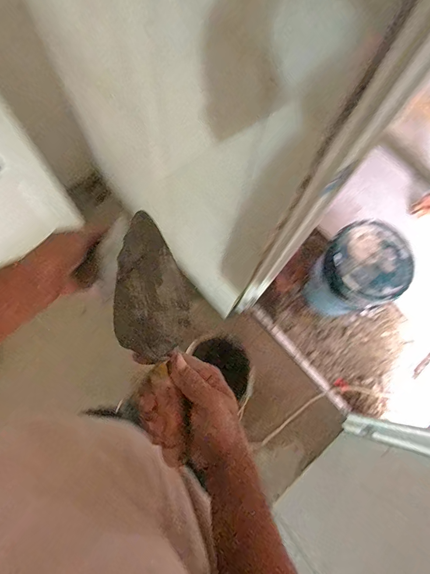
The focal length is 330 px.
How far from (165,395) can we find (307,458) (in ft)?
3.738

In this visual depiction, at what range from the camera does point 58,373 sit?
42.1cm

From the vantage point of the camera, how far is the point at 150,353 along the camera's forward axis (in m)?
0.325

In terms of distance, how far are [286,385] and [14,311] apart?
1.170 meters

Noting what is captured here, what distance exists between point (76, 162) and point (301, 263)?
101.5 cm

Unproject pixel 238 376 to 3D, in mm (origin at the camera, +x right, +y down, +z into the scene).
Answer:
(86, 321, 1189)

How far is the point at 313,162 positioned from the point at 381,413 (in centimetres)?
120.2

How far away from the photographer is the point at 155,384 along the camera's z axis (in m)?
0.355

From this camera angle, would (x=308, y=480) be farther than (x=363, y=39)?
Yes

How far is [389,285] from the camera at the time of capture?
1.128m

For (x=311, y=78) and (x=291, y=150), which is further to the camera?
(x=291, y=150)

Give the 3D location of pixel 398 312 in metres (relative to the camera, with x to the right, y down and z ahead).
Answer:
(0.782, 0.107, 1.410)

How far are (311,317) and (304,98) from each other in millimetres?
1132

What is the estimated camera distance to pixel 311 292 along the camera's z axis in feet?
4.727

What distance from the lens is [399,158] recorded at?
1430 mm

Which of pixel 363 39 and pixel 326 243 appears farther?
pixel 326 243

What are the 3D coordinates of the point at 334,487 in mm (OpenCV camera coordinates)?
(384, 644, 1066)

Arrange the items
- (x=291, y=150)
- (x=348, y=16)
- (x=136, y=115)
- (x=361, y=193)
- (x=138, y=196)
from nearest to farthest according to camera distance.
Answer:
1. (x=348, y=16)
2. (x=291, y=150)
3. (x=136, y=115)
4. (x=138, y=196)
5. (x=361, y=193)

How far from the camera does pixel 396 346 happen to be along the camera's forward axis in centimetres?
142.6

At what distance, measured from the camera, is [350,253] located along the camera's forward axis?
1.150 meters

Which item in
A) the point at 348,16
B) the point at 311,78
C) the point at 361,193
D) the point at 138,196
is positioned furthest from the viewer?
the point at 361,193

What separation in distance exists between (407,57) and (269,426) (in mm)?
1263

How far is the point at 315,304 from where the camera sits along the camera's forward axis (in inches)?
56.63
